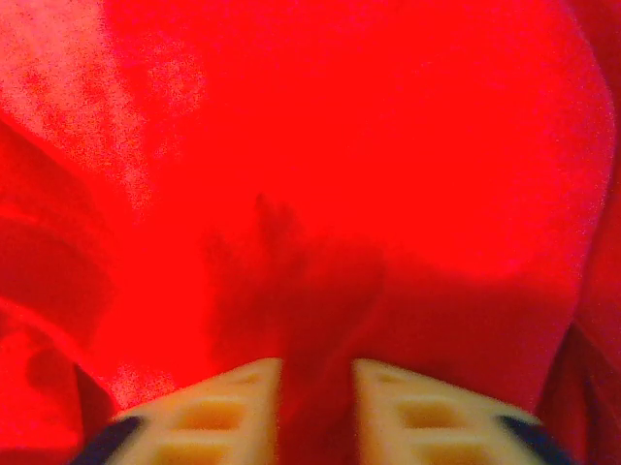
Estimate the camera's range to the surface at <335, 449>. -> 9.3 centimeters
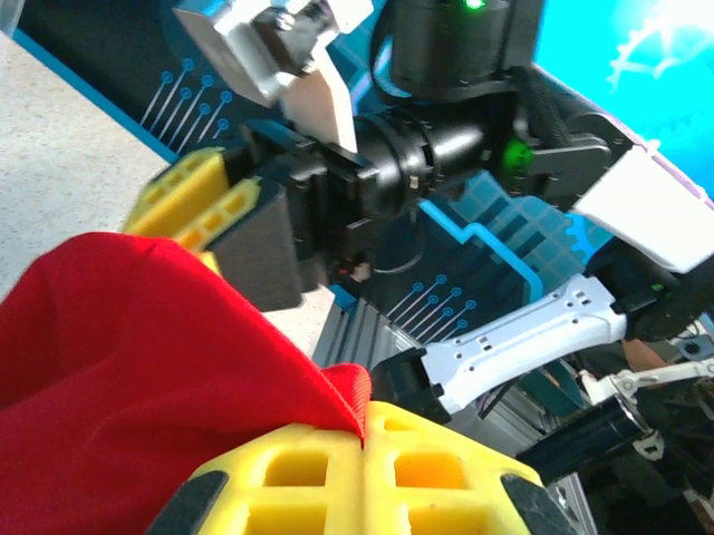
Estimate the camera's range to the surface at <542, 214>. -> 69.1 centimeters
